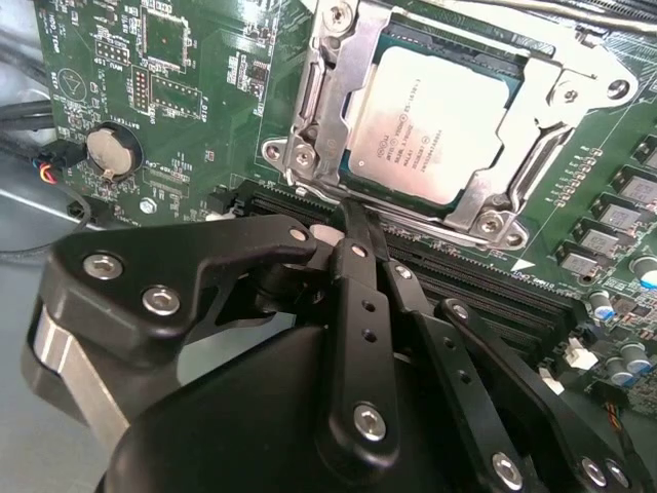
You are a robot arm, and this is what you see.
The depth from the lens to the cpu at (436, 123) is 126 mm.
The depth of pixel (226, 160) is 162 mm.
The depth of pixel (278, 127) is 149 mm.
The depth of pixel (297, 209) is 162 mm.
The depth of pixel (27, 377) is 78 mm.
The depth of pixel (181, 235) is 87 mm.
